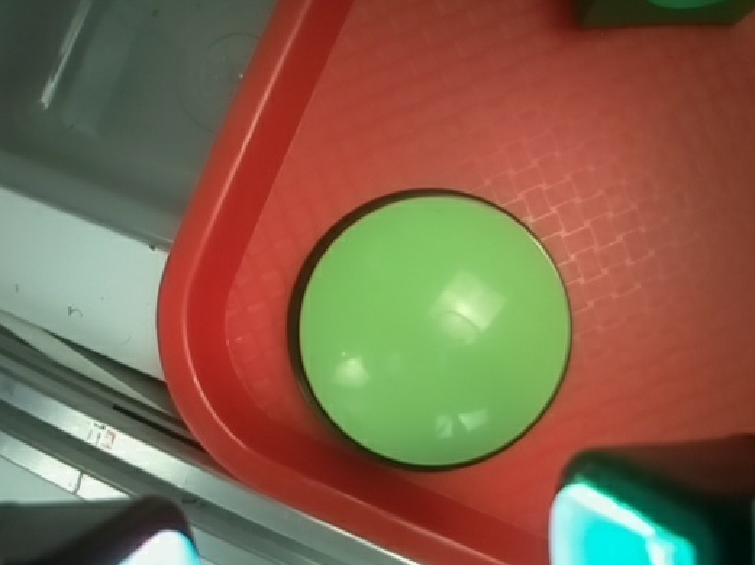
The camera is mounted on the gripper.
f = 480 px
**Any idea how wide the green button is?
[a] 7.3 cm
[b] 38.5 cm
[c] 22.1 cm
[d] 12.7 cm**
[a] 7.3 cm

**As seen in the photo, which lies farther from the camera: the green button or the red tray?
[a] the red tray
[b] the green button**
[a] the red tray

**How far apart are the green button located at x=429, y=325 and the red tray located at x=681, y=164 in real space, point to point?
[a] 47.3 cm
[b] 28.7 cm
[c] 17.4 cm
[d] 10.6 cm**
[d] 10.6 cm

